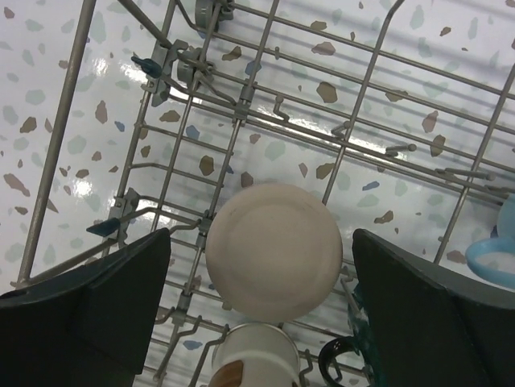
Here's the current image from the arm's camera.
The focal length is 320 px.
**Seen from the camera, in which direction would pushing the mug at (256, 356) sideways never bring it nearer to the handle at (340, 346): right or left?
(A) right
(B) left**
(B) left

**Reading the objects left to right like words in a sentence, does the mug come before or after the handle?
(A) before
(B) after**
(A) before

